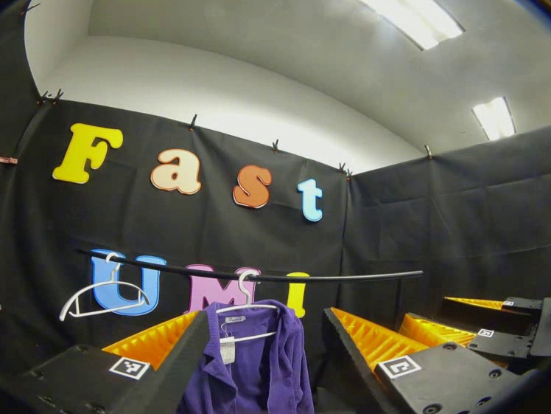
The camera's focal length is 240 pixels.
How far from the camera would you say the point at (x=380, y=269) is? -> 42.3 inches
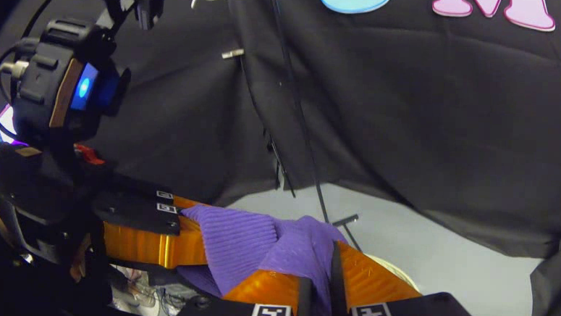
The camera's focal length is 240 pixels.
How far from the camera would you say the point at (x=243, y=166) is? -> 49.7 inches
